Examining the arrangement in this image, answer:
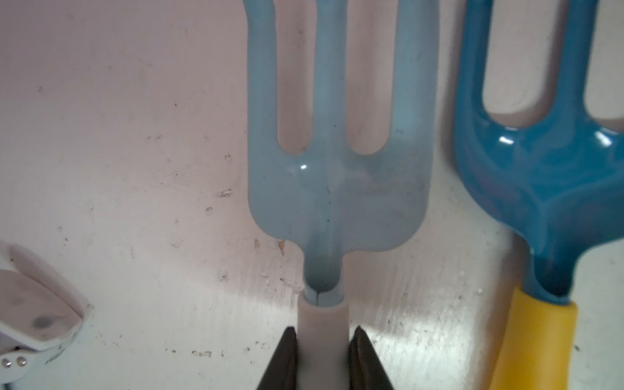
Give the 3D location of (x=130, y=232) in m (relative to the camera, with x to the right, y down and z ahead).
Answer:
(-0.093, 0.018, 0.133)

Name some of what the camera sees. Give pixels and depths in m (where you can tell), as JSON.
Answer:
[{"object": "light blue hand rake", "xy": [334, 198]}, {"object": "yellow handle", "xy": [536, 362], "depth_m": 0.081}]

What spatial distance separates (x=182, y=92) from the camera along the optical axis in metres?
0.117

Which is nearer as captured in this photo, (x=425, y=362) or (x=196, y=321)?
(x=425, y=362)

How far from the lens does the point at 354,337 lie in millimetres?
84

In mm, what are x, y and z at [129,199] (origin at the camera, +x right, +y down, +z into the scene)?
(-92, 2, 130)

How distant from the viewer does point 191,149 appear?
0.390 ft

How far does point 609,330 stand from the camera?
8.9 centimetres

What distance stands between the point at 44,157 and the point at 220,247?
110 millimetres

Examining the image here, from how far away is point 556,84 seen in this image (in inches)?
3.26

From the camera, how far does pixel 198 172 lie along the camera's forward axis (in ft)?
0.392

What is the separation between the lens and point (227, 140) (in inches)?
4.51

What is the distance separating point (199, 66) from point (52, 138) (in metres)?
0.093

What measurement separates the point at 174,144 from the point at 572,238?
0.162 metres

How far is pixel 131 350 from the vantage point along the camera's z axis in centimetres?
14.2

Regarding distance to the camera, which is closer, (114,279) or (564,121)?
(564,121)

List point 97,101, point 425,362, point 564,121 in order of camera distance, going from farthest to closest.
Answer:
point 97,101 > point 425,362 > point 564,121
